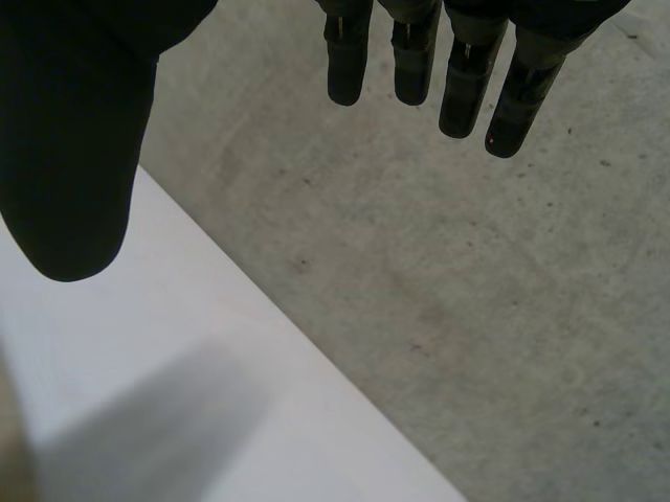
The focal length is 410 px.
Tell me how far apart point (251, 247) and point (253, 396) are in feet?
0.835

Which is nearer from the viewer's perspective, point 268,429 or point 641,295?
point 268,429

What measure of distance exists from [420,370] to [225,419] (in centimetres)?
30.9

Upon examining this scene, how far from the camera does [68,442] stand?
256 millimetres

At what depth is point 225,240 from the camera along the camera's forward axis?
63.1 centimetres

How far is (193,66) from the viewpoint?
0.610m

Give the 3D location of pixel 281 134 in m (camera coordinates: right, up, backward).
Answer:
(-0.072, 0.162, -0.592)

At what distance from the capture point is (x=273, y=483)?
0.355 meters

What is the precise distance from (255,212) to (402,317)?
26.2 centimetres

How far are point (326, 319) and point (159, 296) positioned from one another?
251 millimetres

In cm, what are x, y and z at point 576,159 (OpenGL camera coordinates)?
(30.2, 10.9, -50.5)

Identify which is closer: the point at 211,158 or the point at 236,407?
the point at 236,407

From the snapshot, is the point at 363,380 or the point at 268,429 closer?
the point at 268,429

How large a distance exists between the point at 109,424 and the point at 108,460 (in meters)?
0.026

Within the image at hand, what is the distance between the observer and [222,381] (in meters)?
0.407

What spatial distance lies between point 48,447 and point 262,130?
1.512 feet

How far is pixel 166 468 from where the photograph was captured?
0.958 feet

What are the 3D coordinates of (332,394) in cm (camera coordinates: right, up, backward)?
(0.1, -19.4, -54.3)

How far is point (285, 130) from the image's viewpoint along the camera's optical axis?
1.933ft

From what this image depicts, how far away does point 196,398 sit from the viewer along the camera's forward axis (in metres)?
0.362

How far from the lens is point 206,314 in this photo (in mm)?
476
